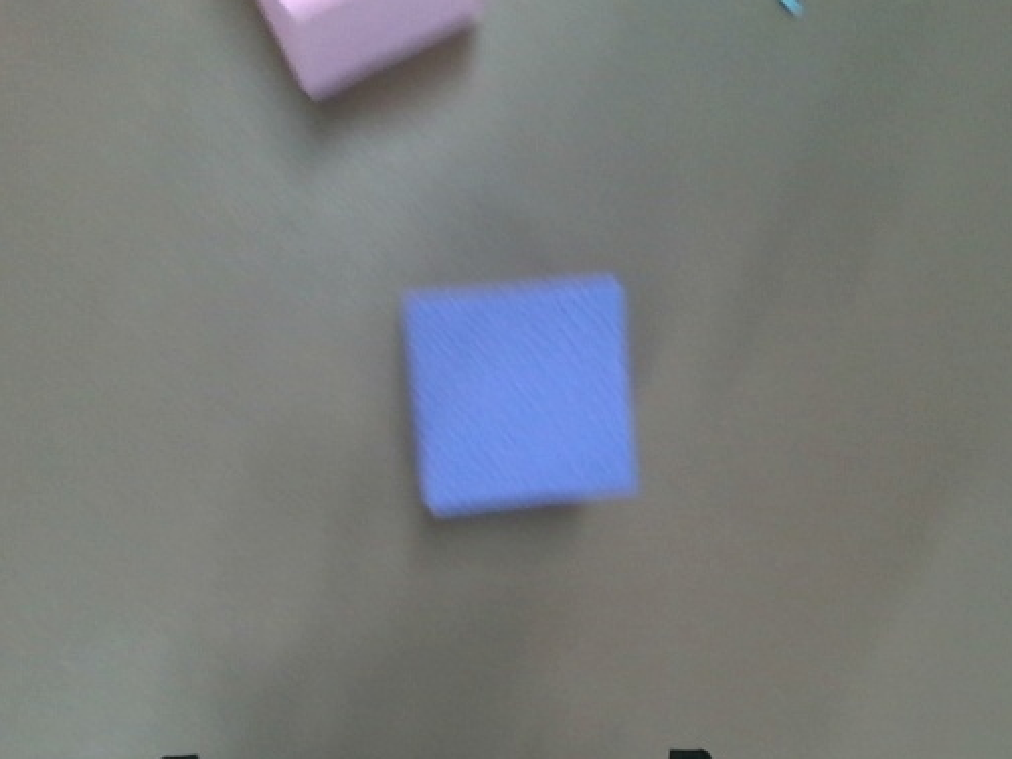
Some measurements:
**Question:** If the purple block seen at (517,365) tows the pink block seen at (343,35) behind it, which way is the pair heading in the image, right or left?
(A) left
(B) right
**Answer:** (B)

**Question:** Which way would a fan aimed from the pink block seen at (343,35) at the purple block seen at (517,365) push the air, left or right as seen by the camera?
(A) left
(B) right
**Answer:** (B)

